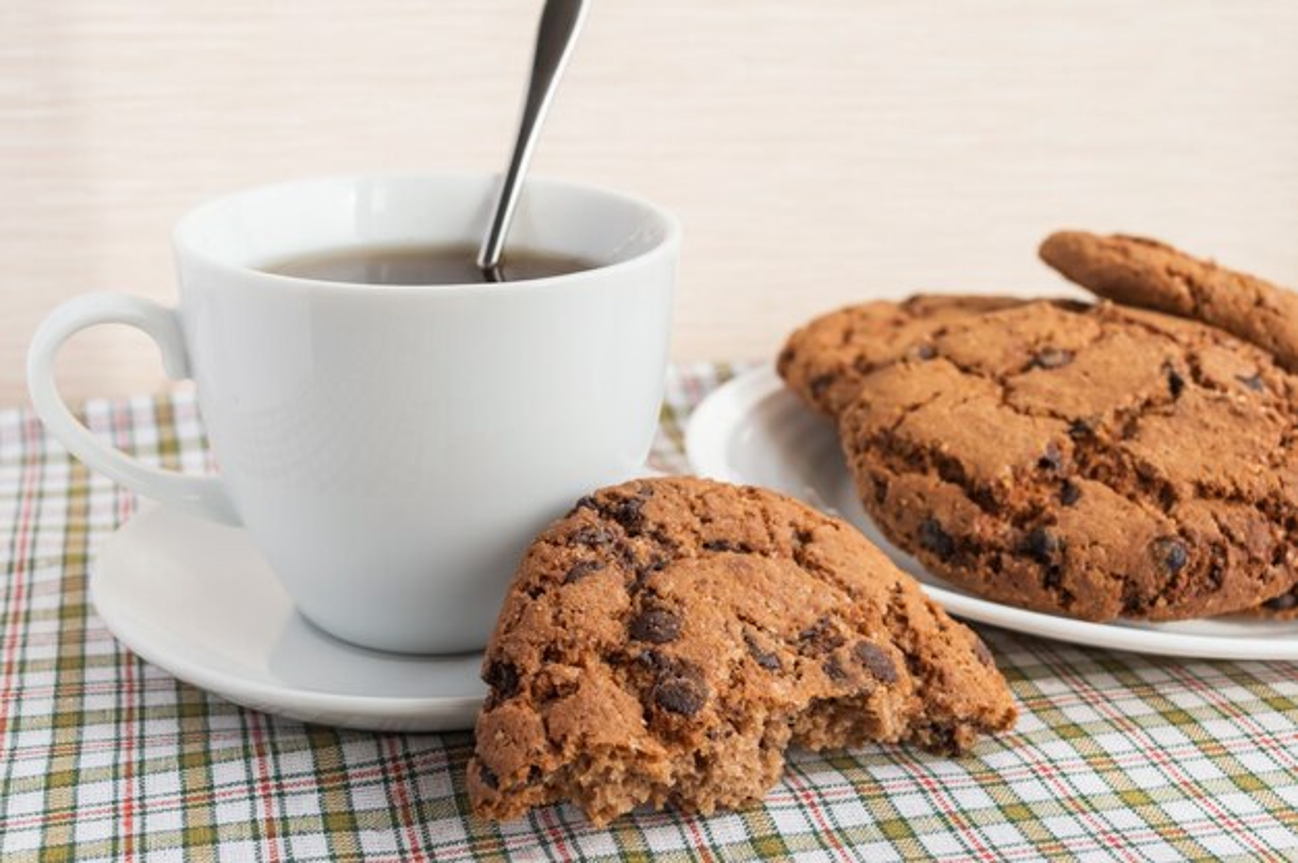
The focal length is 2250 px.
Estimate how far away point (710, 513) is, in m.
0.37
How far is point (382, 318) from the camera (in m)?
0.34
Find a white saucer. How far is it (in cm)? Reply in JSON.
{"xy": [260, 635], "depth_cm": 37.8}
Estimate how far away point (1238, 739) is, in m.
0.37
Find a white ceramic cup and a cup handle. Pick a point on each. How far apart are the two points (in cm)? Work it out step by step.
White ceramic cup: pixel (394, 393), depth ≈ 34.9 cm
Cup handle: pixel (83, 438), depth ≈ 38.4 cm
Gap in the image plane ≈ 5.7 cm
Depth gap = 38.4 − 34.9 = 3.5 cm
Distance = √(gap in the image plane² + depth gap²) = √(5.7² + 3.5²) = 6.7 cm
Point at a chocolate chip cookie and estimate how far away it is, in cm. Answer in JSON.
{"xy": [712, 656], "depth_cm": 33.6}
